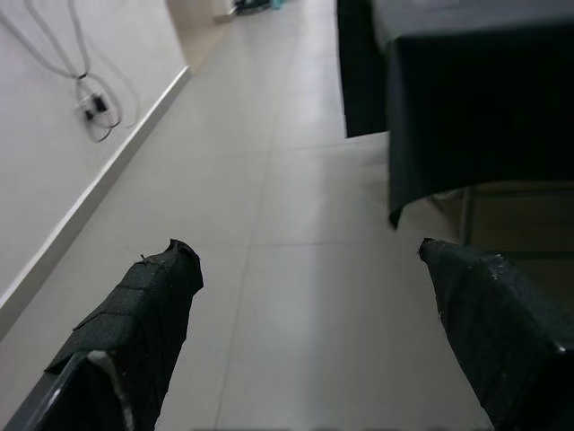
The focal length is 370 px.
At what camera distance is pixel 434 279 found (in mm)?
100

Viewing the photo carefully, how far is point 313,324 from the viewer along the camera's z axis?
89.9 centimetres

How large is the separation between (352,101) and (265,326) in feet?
2.108

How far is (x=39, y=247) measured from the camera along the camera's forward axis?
3.827 feet

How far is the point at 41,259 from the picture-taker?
1162mm

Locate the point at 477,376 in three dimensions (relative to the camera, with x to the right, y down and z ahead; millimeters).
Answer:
(42, 35, 79)

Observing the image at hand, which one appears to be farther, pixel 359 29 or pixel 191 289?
pixel 359 29

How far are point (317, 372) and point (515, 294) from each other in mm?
830

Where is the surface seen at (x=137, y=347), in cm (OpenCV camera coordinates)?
(-2.7, 2.4, 6.7)

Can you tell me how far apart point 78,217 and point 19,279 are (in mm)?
293

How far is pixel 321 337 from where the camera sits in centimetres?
87.5

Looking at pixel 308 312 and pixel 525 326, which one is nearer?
pixel 525 326

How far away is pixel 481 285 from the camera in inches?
3.05

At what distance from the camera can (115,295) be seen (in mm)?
76

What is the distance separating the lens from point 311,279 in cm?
99.1

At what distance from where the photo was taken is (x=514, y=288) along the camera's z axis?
0.070m

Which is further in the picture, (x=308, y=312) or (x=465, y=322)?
(x=308, y=312)

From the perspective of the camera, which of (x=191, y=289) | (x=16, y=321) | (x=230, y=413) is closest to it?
(x=191, y=289)

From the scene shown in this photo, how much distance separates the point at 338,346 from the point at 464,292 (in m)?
0.828

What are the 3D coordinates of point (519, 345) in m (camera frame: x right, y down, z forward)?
(0.042, 0.024, 0.066)

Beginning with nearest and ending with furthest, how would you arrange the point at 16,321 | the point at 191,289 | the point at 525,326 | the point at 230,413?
the point at 525,326 < the point at 191,289 < the point at 230,413 < the point at 16,321

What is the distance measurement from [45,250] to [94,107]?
1.919 ft

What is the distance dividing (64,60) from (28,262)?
704 mm
